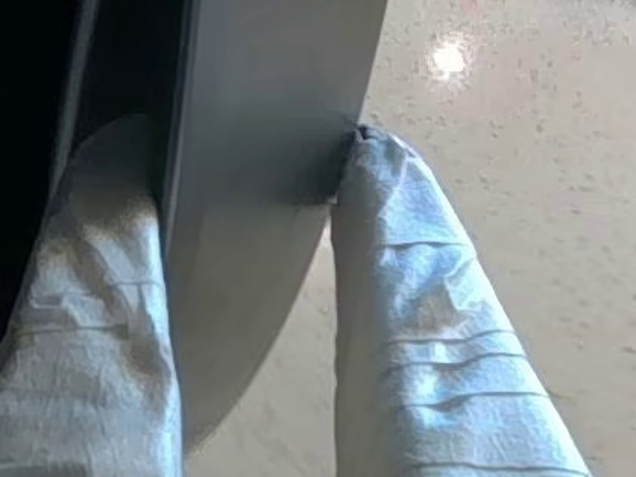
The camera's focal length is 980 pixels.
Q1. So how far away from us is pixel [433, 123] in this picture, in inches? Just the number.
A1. 18.0

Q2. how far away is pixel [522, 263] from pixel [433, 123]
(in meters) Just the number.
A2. 0.080

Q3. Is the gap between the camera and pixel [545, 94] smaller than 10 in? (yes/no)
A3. No.

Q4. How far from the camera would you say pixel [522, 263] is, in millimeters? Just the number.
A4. 419

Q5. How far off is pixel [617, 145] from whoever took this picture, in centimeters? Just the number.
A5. 47.9

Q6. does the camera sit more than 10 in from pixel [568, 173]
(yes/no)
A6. Yes.

